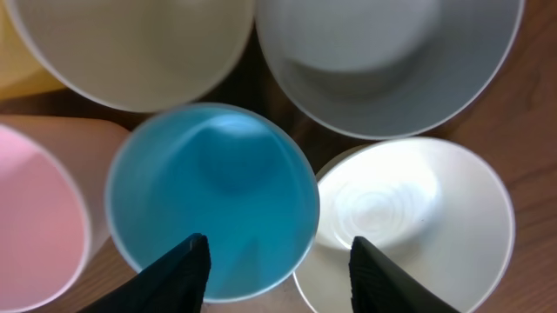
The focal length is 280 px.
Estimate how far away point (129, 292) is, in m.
0.063
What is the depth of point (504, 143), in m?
0.188
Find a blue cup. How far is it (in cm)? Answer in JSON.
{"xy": [211, 177], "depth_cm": 17.9}
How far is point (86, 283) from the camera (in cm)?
19.9
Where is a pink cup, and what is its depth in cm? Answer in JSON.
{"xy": [57, 149], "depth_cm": 10.1}
